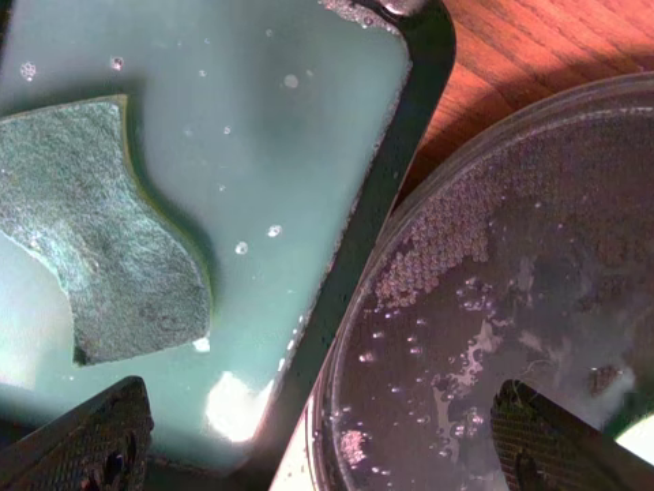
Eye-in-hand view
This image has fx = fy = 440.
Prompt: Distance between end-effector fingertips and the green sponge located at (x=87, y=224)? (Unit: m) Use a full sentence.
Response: The separation between the fingertips and the green sponge located at (x=87, y=224) measures 0.144m.

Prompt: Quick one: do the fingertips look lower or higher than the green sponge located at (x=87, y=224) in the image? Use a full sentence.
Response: In the image, the fingertips appear lower than the green sponge located at (x=87, y=224).

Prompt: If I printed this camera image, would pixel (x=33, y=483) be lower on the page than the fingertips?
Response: Yes.

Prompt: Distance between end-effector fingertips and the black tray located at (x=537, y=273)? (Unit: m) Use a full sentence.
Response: The separation between the fingertips and the black tray located at (x=537, y=273) measures 0.192m.

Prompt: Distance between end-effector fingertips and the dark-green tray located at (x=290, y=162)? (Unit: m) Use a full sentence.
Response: The separation between the fingertips and the dark-green tray located at (x=290, y=162) measures 0.142m.

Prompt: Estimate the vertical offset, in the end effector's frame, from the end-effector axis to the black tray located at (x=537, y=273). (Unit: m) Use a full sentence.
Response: The gripper's vertical error to the black tray located at (x=537, y=273), expressed in its own frame, is 0.048m down.

